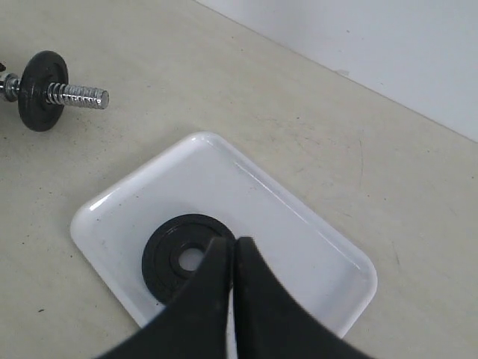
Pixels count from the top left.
Prompt: Which way does the dumbbell bar travel if it's shoved outward, away from the photo's middle, left or right? Answer in JSON.
Response: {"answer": "left"}

Prompt: Does moving the dumbbell bar to the image centre require decreasing its x-coordinate? Answer in JSON.
Response: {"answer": "no"}

